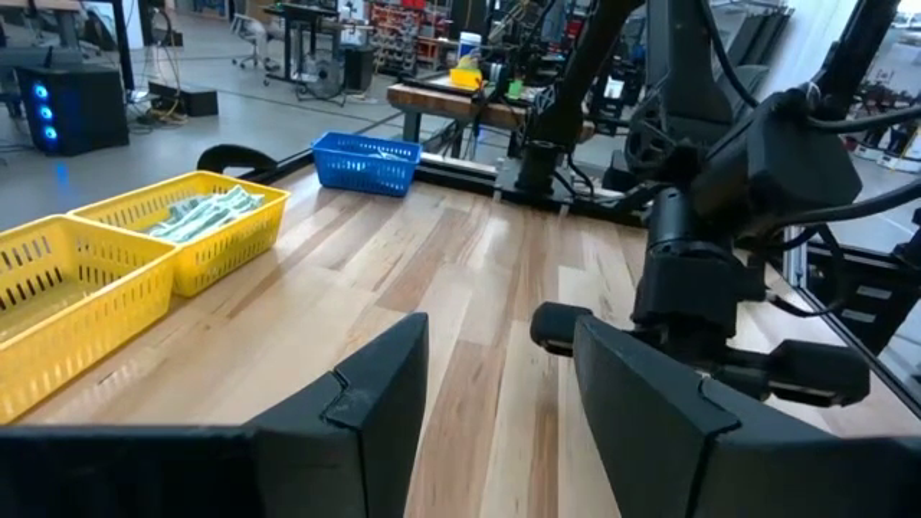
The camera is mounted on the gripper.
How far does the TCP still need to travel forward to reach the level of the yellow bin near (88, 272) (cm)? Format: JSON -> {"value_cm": 24.4}
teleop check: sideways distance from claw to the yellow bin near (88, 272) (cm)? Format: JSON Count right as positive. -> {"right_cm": -30.9}
